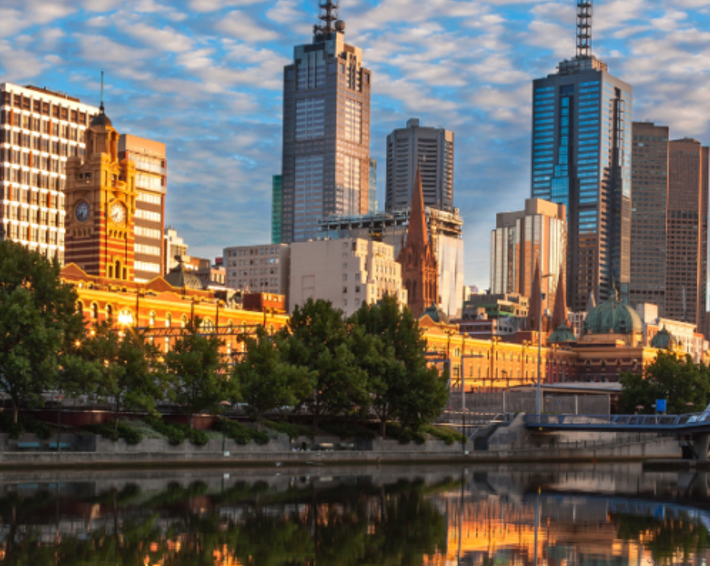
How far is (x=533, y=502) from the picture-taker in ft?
218

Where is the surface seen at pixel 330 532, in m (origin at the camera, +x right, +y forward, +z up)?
(-0.87, 45.21, -8.75)

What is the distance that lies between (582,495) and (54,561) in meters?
46.3

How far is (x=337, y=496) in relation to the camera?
64467 millimetres

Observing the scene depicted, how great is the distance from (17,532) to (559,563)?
17.2m

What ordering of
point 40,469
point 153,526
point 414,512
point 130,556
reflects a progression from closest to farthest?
point 130,556, point 153,526, point 414,512, point 40,469

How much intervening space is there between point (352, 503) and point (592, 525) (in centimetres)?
1214

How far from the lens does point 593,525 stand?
5266cm

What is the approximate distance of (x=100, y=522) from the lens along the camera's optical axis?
45.8m

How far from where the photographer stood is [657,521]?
185 feet

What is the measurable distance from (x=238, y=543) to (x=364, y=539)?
476 centimetres

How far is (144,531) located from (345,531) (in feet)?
23.8

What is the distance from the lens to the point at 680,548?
43752 millimetres

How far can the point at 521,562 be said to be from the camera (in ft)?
125

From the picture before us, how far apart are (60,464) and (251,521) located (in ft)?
105

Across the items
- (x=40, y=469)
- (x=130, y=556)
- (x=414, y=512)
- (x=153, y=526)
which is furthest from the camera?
(x=40, y=469)

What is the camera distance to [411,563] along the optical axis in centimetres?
3691

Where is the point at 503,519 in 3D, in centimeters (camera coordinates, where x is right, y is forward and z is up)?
(623, 5408, -990)

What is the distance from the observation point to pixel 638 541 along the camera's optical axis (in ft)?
150

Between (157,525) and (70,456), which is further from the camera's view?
(70,456)

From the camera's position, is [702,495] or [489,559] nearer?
[489,559]

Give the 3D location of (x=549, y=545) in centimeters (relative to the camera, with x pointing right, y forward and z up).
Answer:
(648, 4307, -874)

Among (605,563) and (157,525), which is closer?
(605,563)
